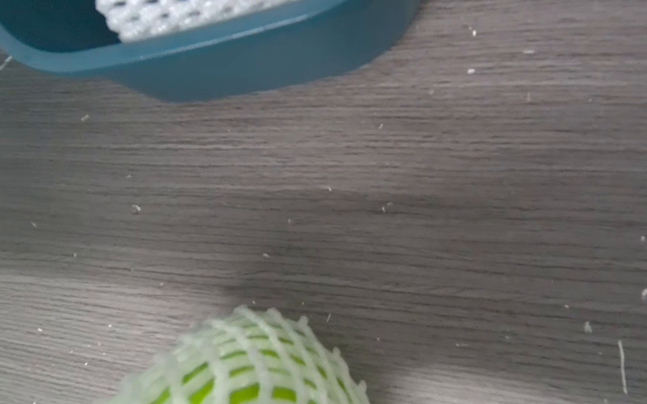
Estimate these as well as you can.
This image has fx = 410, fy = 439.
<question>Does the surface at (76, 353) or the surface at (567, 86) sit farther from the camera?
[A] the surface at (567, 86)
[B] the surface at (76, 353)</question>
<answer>[B]</answer>
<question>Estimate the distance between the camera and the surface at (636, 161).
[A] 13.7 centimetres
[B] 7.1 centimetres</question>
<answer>[A]</answer>
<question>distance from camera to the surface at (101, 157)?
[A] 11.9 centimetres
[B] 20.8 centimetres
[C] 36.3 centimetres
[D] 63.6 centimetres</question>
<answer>[B]</answer>
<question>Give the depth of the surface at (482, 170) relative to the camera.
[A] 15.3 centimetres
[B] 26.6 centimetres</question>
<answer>[A]</answer>
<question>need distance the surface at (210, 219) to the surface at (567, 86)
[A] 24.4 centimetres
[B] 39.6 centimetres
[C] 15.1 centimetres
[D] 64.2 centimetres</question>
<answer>[C]</answer>
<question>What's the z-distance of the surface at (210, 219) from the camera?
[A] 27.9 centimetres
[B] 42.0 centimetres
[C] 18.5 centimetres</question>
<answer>[C]</answer>
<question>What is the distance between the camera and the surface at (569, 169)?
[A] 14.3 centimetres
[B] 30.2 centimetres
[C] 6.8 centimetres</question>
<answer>[A]</answer>
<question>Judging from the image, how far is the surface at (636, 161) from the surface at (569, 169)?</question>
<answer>2.1 centimetres</answer>
